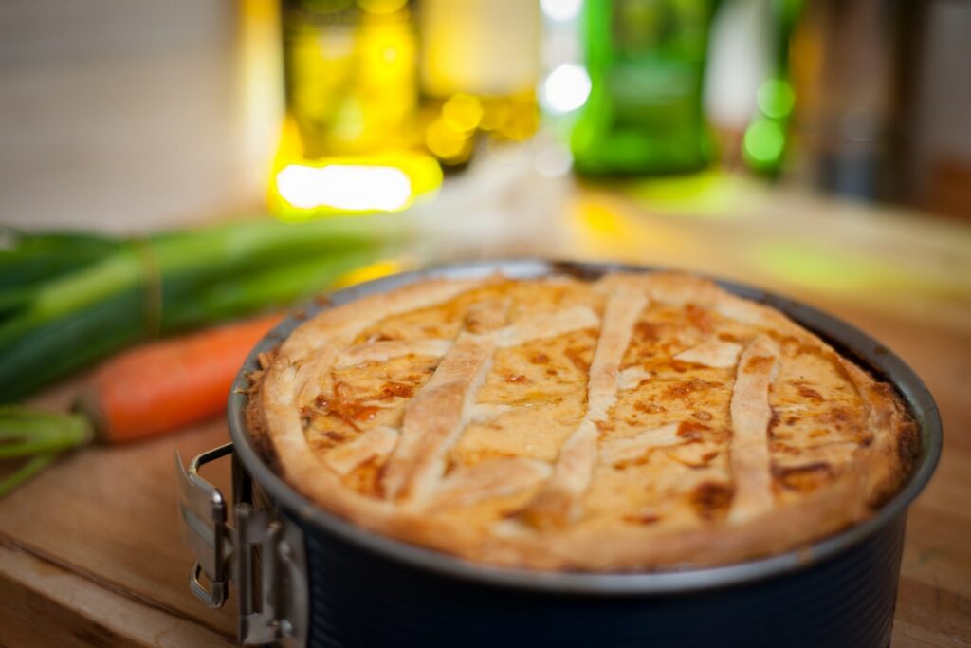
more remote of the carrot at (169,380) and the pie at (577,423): The carrot.
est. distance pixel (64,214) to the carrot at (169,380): 232 millimeters.
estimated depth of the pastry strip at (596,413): 454 millimeters.
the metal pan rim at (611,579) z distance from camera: 371 millimeters.
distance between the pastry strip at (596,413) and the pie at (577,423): 7 millimeters.
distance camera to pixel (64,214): 786 millimeters.
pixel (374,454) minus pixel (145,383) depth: -151 millimeters.
